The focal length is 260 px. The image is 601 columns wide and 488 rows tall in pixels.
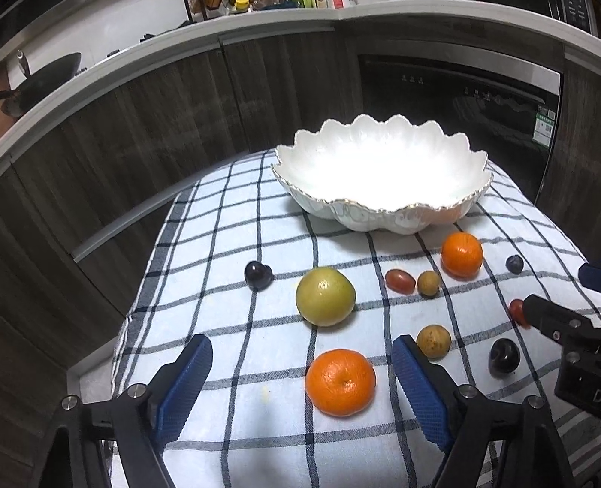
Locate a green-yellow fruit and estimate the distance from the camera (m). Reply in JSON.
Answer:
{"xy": [326, 295], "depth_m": 0.193}

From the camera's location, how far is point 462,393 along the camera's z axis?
5.9 centimetres

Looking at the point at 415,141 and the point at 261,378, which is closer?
the point at 261,378

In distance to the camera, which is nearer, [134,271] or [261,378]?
[261,378]

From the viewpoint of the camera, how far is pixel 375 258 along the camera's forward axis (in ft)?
0.873

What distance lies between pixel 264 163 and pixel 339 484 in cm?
48.8

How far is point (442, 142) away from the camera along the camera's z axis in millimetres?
350

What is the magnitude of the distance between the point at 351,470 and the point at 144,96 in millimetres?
724

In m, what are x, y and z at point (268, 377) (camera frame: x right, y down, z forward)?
(-0.025, 0.103, 0.186)

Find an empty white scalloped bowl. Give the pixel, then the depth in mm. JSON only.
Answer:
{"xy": [381, 177], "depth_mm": 375}

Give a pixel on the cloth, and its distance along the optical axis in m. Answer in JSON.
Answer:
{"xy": [261, 455], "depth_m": 0.138}

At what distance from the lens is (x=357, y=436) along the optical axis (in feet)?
0.460

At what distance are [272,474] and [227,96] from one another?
727mm

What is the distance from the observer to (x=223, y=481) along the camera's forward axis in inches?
4.82

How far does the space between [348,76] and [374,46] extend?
0.157 metres

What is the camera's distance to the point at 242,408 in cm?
16.8

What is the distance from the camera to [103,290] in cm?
61.8

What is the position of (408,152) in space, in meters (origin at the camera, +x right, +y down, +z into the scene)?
(0.177, -0.156, 0.394)

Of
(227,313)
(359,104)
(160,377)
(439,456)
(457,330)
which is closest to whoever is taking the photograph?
(160,377)

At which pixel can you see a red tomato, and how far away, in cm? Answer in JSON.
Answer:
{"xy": [400, 281], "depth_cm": 22.4}

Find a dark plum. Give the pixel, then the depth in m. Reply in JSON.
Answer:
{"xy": [258, 275], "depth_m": 0.250}

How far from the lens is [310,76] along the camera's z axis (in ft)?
2.207
